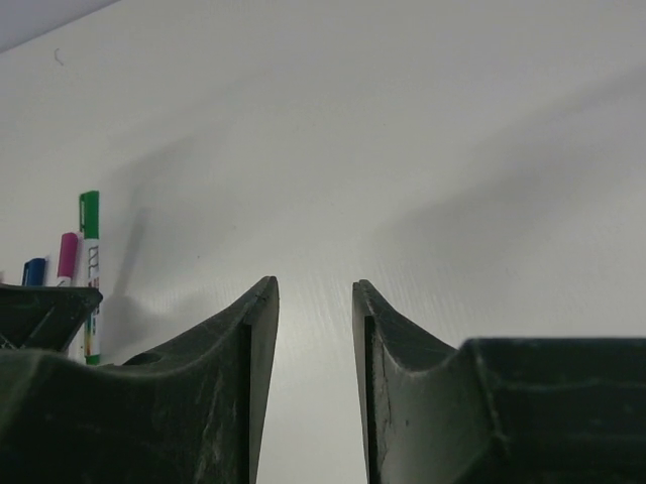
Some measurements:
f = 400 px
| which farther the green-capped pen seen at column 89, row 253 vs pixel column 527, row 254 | the green-capped pen seen at column 89, row 253 |
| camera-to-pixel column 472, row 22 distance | 339 millimetres |
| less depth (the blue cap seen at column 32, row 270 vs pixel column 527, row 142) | pixel column 527, row 142 |
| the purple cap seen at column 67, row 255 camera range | 347 millimetres |
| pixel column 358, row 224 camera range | 296 millimetres |
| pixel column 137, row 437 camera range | 52 millimetres |
